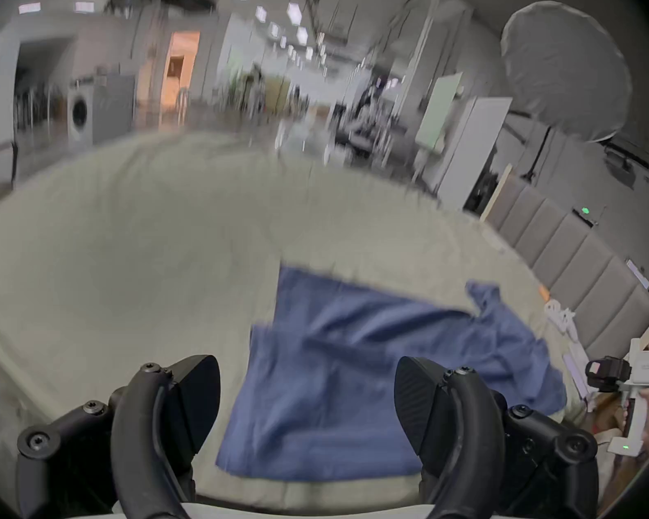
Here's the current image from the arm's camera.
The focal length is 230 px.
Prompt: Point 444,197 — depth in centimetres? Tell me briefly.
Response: Point 444,197 sits about 305.0 cm away.

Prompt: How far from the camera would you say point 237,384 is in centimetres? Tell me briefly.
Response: The depth is 21.4 cm.

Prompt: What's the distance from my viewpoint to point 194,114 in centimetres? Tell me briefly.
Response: It's roughly 378.3 cm from the lens.

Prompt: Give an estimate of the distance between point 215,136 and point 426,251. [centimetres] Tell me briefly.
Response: approx 99.1 cm

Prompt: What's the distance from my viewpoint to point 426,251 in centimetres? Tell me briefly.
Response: Estimated at 62.4 cm.

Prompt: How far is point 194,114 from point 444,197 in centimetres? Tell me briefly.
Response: approx 502.8 cm

